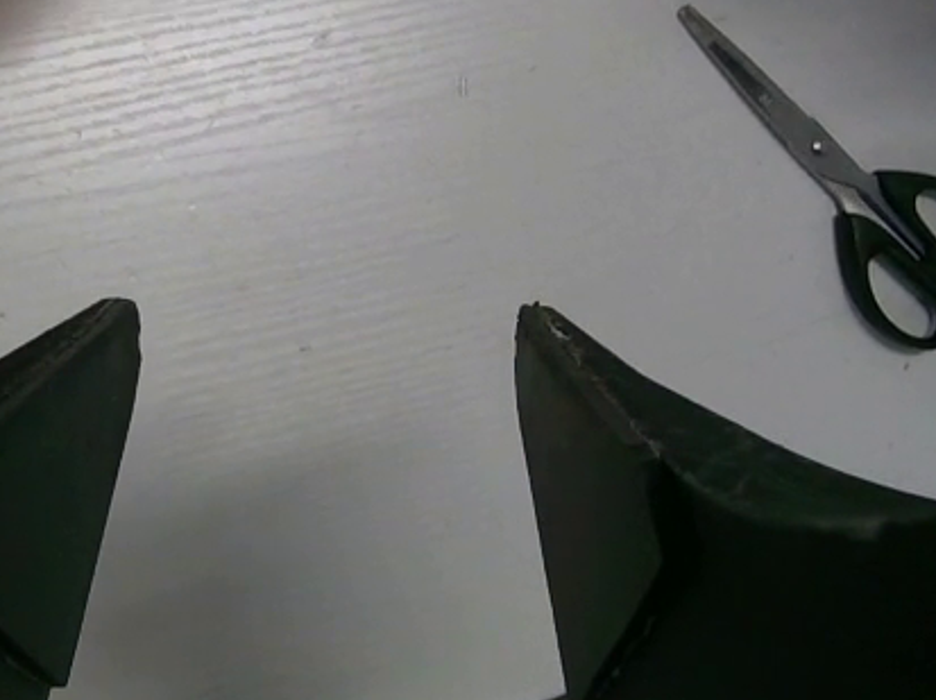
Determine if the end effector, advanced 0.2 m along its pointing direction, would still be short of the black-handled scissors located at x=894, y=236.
nope
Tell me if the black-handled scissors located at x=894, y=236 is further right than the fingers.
yep
